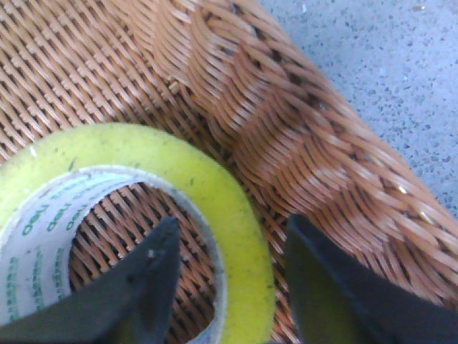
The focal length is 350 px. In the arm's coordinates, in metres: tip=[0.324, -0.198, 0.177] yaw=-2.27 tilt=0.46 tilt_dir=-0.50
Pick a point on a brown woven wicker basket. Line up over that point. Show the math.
Brown woven wicker basket: pixel (209, 72)
Going straight down, the gripper lands at: (228, 258)
Gap right in the image ≈ -0.011 m
Gap up in the image ≈ 0.069 m
Image right, in the arm's axes = (cos(yaw), sin(yaw)) = (cos(-2.27), sin(-2.27)) = (-0.644, -0.765)
Image up, in the arm's axes = (-sin(yaw), cos(yaw)) = (0.765, -0.644)
Move = gap right · image right + gap up · image up = -0.011 · (-0.644, -0.765) + 0.069 · (0.765, -0.644) = (0.060, -0.036) m
Goal = tip + move = (0.324, -0.198) + (0.060, -0.036) = (0.384, -0.234) m
Length of the move = √(0.060² + (-0.036)²) = 0.070 m
Lined up before moving (within 0.02 m)? 0.070 ≥ 0.02, so no
